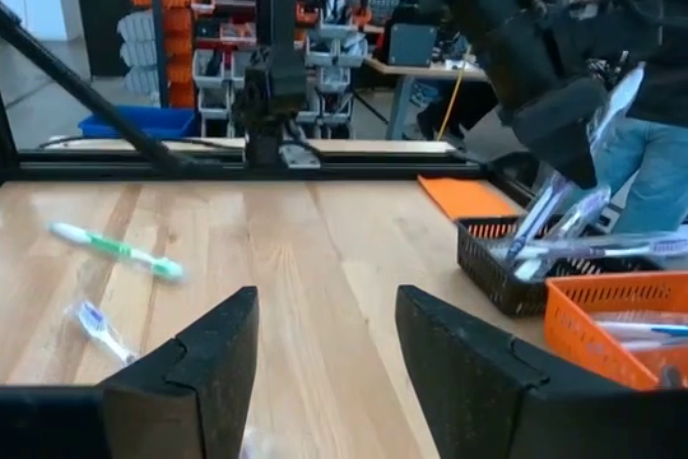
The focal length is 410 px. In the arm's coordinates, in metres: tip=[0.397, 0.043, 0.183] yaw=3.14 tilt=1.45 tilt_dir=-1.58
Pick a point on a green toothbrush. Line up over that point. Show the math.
Green toothbrush: at (119, 250)
Going straight down, the gripper lands: below the image
Offset right in the image: about -0.181 m
Offset up in the image: about 0.282 m
Image right, in the arm's axes = (cos(yaw), sin(yaw)) = (cos(3.14), sin(3.14)) = (-1.000, 0.002)
Image up, in the arm's axes = (-sin(yaw), cos(yaw)) = (-0.002, -1.000)
Move = offset right * image right + offset up * image up = -0.181 * (-1.000, 0.002) + 0.282 * (-0.002, -1.000) = (0.180, -0.282) m
Target = tip + move = (0.397, 0.043) + (0.180, -0.282) = (0.577, -0.239) m
Length of the move = sqrt(0.180^2 + (-0.282)^2) = 0.335 m
Lined up to begin with (within 0.02 m)? 0.335 >= 0.02, so no
